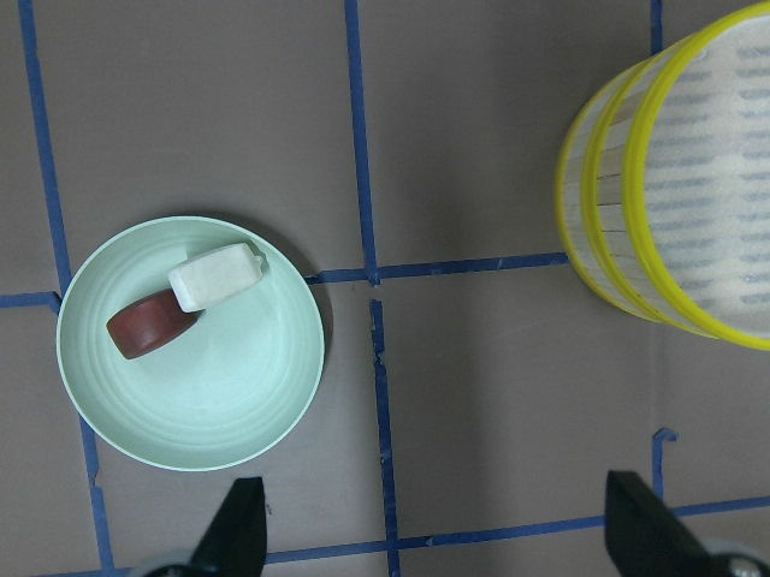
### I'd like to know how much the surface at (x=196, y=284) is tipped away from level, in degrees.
18°

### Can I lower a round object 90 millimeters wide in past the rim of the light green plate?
Yes

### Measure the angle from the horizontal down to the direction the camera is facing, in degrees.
82°

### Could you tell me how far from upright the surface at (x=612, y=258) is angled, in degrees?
3°

